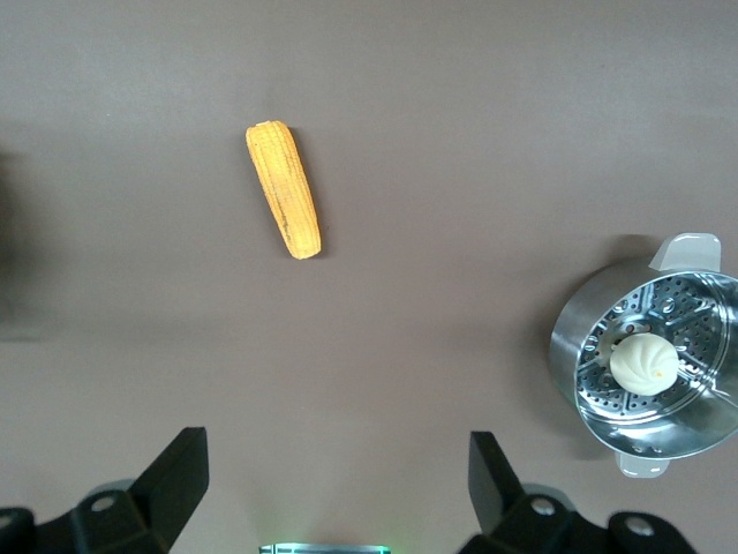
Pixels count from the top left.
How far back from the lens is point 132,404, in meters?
0.602 m
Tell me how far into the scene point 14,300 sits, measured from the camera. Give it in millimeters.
562 mm
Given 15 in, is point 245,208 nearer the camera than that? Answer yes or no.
No
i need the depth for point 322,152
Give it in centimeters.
51.6 cm
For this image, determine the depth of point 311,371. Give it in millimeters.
589 mm
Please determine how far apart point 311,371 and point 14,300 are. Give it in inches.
15.3 in
